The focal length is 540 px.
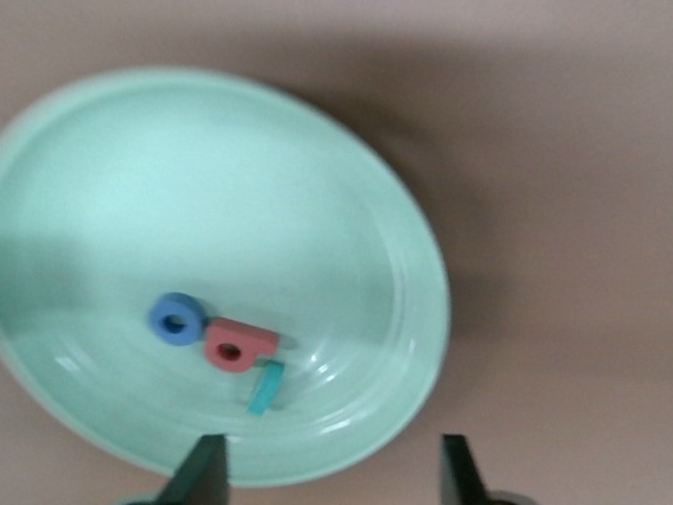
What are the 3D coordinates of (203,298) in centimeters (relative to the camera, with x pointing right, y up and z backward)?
(-6.1, -2.1, -25.4)

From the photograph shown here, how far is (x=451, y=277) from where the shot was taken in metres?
0.24

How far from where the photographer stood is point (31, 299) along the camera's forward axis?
251 mm

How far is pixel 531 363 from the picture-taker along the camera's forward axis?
0.26m

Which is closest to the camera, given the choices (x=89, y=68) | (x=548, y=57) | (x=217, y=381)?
(x=548, y=57)

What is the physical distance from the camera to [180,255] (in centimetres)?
24.5

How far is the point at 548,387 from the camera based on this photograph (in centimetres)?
26.0

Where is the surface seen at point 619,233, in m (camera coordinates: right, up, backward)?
(0.120, 0.008, -0.221)

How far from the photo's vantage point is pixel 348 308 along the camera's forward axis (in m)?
0.25

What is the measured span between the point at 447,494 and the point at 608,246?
13.7cm

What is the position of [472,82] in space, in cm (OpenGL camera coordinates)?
(5.1, 6.4, -20.2)

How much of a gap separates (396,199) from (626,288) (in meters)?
0.12

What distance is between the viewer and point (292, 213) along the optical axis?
0.752ft

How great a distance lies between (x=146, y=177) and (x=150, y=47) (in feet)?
0.17

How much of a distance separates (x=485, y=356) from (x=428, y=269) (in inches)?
2.72

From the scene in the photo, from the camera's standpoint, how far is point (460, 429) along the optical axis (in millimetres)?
277

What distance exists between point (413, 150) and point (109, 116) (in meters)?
0.12

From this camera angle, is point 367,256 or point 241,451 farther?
point 241,451

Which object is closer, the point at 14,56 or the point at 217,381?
the point at 14,56

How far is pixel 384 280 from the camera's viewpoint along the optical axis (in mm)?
235

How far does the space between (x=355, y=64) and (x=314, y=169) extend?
0.04 metres

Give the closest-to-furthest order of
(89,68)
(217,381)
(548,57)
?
(548,57), (89,68), (217,381)

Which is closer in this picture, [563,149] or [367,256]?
[563,149]
